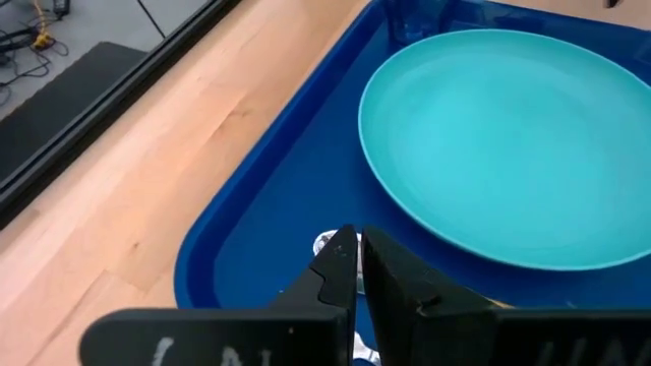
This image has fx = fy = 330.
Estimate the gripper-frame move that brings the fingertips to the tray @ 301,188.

Measured from the fingertips in the gripper's frame, the tray @ 301,188 lies 3.4 cm left, 4.4 cm down and 17.3 cm forward.

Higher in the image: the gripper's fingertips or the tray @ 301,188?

In the image, the tray @ 301,188 appears higher than the gripper's fingertips.

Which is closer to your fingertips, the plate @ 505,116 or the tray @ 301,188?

Weighing the plate against the tray @ 301,188, the one closer to the hand is the tray.

